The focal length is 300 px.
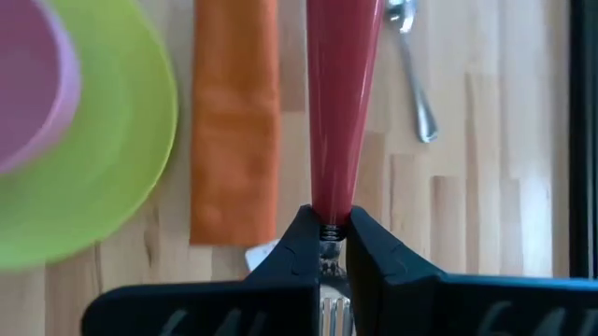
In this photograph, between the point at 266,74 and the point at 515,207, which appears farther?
the point at 515,207

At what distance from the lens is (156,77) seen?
0.259 metres

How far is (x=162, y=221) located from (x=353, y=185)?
229 mm

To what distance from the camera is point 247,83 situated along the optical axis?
0.874 ft

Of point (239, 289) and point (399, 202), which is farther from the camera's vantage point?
point (399, 202)

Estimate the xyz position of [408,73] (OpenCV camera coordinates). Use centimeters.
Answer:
(11.1, -10.1, 32.1)

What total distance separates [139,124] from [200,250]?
12.4 centimetres

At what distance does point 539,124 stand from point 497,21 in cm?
12.9

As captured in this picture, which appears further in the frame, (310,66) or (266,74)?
(266,74)

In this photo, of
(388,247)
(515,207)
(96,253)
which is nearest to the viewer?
(388,247)

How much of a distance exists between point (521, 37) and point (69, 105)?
0.454m

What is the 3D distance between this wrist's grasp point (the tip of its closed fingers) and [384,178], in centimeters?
21.9

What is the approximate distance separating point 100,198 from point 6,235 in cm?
7.0

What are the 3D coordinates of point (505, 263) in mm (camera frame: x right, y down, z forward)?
(231, 109, 345)

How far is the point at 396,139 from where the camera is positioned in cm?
31.8

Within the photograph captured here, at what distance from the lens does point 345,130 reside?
0.087 metres

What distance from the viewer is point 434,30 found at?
1.075 feet

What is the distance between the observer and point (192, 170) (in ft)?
0.857

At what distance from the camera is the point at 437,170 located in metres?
0.328

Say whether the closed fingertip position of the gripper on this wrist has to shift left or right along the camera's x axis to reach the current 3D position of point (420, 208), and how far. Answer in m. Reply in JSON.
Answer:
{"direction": "right", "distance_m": 0.114}

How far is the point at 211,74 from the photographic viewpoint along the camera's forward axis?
261 mm

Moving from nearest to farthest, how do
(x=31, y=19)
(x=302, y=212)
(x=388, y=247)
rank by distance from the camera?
(x=388, y=247)
(x=302, y=212)
(x=31, y=19)

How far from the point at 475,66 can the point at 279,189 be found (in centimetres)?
25.6

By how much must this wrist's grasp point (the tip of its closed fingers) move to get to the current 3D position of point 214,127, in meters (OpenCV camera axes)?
(-0.087, -0.054, 0.152)

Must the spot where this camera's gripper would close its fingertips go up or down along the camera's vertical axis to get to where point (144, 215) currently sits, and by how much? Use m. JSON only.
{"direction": "down", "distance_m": 0.023}

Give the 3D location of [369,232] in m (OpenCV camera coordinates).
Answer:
(0.018, 0.018, 0.084)

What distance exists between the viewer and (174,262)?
27.4cm
